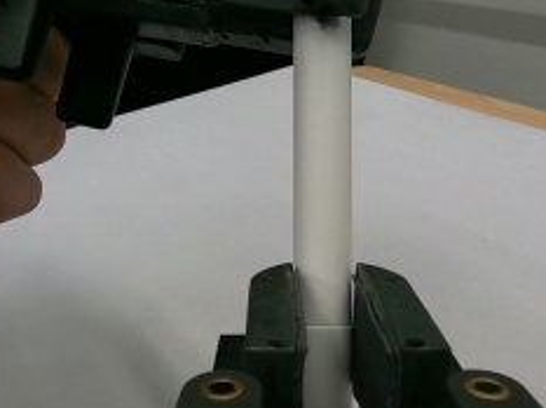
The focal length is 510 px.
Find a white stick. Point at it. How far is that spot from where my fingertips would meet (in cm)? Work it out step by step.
Where the fingertips would meet: pixel (320, 313), depth ~ 11.2 cm
White stick: pixel (319, 36), depth ~ 9.3 cm
Forward = object depth - fingertip depth = 9.3 - 11.2 = -1.9 cm
Right of the fingertips ~ -0.2 cm
Down from the fingertips ~ -5.2 cm
Straight-line distance = sqrt(forward**2 + right**2 + down**2) = sqrt((-1.9)**2 + (-0.2)**2 + (-5.2)**2) = 5.5 cm
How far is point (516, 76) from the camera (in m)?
1.373
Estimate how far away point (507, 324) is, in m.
0.246
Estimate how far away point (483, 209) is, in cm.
33.1
